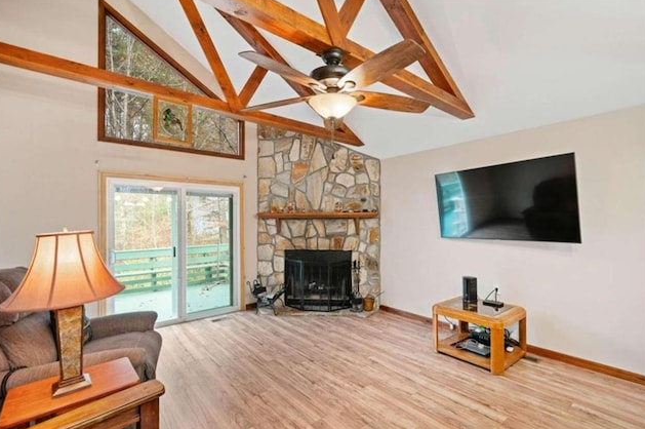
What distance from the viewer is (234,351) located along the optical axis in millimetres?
3400

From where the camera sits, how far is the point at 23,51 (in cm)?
250

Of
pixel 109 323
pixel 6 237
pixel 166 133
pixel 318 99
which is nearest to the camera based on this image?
pixel 318 99

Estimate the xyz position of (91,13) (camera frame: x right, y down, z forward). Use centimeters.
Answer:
(-279, -242, 372)

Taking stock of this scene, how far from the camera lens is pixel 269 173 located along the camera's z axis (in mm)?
5122

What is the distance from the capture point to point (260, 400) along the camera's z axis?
2489mm

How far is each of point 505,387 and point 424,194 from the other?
2.41 meters

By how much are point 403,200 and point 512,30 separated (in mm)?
2498

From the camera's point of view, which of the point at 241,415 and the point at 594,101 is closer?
the point at 241,415

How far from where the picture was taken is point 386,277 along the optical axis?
4.84 meters

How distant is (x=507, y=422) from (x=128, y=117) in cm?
502

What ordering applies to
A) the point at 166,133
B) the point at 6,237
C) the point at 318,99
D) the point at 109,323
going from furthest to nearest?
the point at 166,133, the point at 6,237, the point at 109,323, the point at 318,99

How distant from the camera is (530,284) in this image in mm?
3325

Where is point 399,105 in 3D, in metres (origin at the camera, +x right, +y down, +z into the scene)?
(0.65, -0.92, 2.60)

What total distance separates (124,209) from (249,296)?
219 cm

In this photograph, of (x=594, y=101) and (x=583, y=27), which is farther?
(x=594, y=101)

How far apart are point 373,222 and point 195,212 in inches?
107

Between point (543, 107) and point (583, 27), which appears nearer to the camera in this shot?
point (583, 27)

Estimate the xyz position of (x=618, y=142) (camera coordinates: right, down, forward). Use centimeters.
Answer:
(265, -65, 278)

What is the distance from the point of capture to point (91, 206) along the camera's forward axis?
12.0 feet

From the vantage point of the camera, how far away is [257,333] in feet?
12.9

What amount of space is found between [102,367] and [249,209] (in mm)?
3400

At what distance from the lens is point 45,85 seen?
336cm
